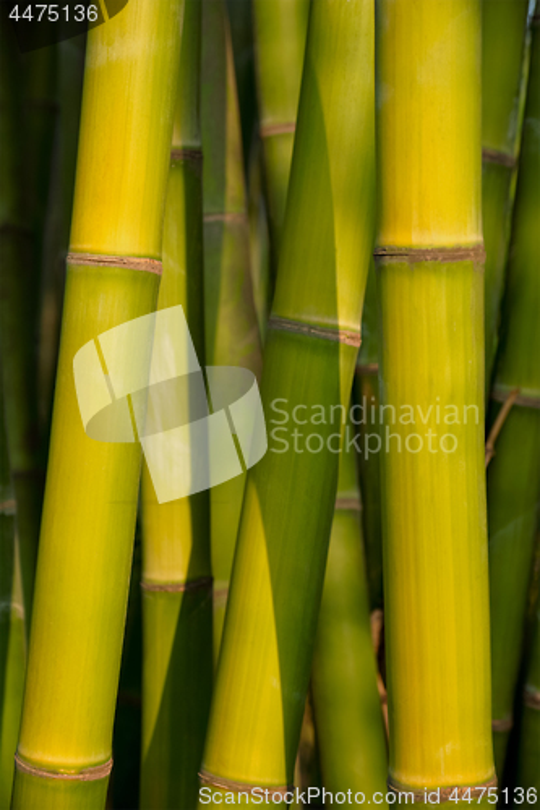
Tell me how far into the scene the bamboo node near (441, 791) sits, measured from the camera. Report lengths in centimetres. Answer: 80.7 cm
Tell me how far into the scene the point at (240, 253) sits, measured from the camera. Report lengths in centimetres. Answer: 105.7 cm
How far off is the point at (271, 404) from whoever took this picture? Report lengths in centimetres. Answer: 87.7 cm
Say the depth of the point at (352, 122). Report lengths in centimetres. Answer: 85.6 cm
Let me know whether the point at (453, 514) is farther from the camera than 33 cm. True or false? Answer: true
